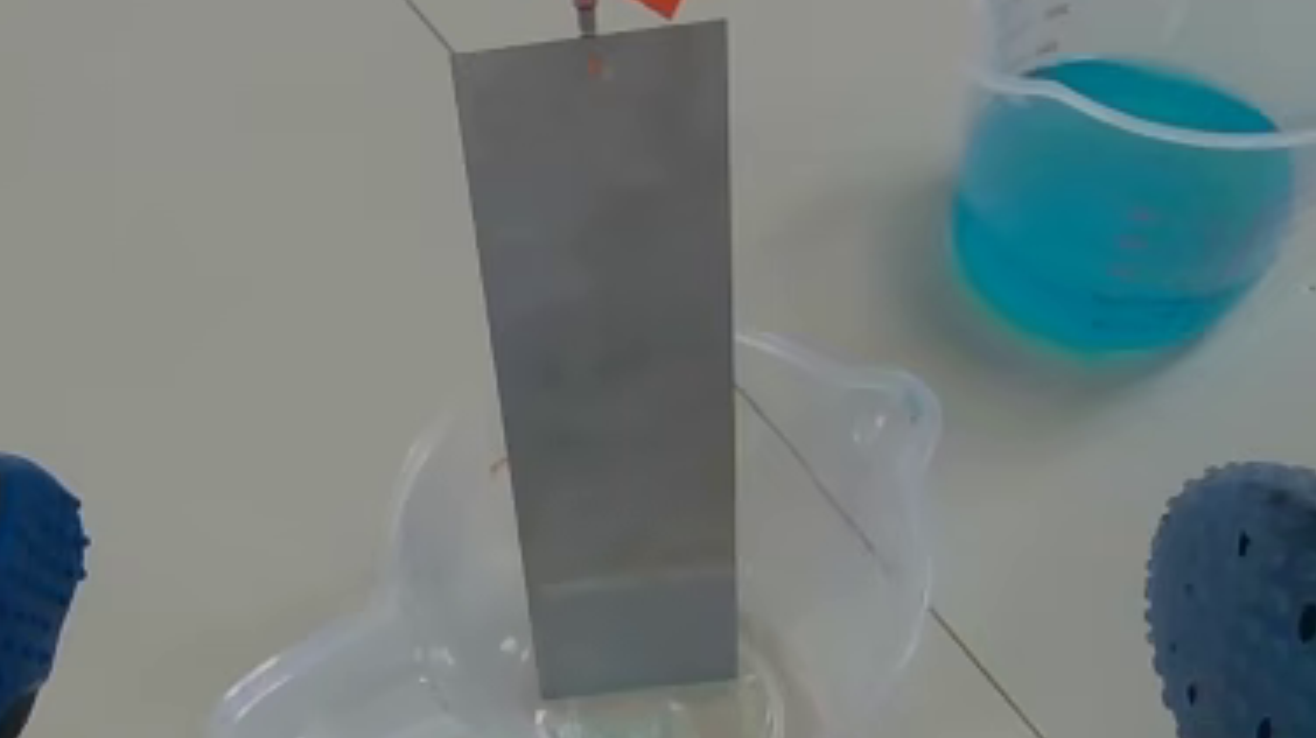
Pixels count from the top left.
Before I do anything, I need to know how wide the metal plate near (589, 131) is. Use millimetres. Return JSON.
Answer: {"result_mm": 43}
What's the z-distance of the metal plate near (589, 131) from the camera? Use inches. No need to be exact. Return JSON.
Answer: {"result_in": 9}
